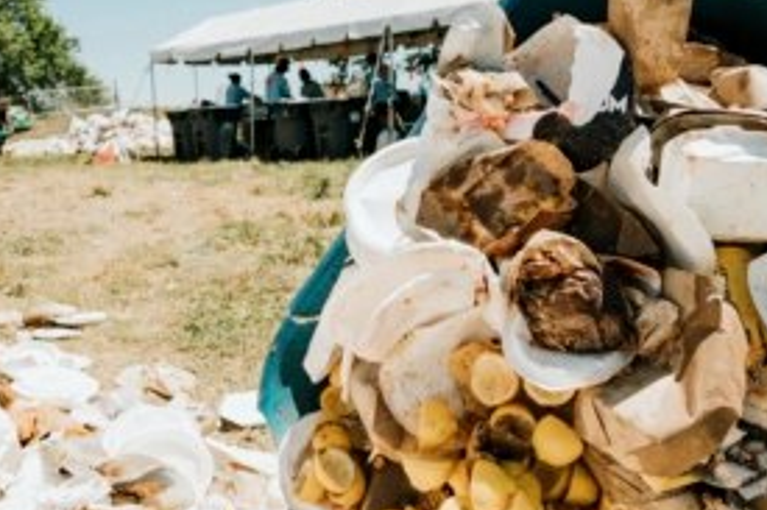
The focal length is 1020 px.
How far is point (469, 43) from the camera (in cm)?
98.7
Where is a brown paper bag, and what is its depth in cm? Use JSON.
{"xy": [673, 391], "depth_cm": 79.0}
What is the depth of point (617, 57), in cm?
90.0
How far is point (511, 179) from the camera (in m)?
0.87
